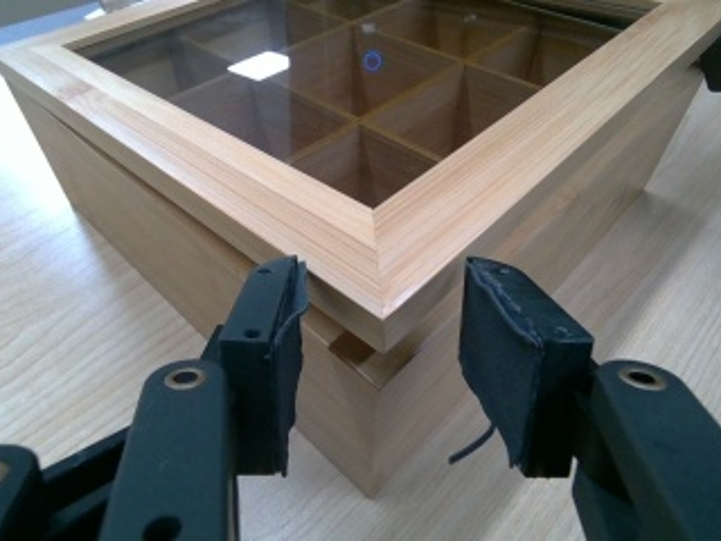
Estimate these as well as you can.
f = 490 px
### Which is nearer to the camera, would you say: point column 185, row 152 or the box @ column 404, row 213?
the box @ column 404, row 213

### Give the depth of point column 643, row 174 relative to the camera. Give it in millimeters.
about 249 millimeters

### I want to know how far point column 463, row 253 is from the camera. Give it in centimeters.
about 9.9 centimeters

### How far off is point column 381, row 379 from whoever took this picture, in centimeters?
about 11.1 centimeters

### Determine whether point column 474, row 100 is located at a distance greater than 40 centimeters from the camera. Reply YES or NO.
NO

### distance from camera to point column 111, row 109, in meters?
about 0.167 meters

